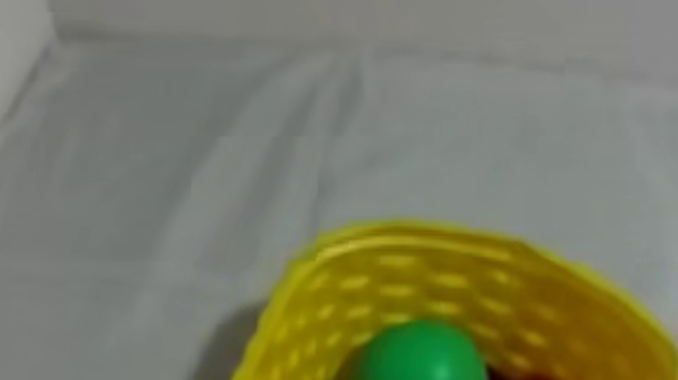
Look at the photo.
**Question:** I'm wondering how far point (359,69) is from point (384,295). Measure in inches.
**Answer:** about 10.2 in

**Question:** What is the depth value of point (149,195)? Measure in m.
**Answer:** about 0.519 m

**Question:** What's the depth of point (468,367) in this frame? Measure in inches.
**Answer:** about 13.8 in

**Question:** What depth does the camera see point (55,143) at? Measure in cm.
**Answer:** about 55.9 cm

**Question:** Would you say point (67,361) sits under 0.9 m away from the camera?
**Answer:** yes

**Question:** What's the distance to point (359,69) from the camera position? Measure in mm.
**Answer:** about 590 mm

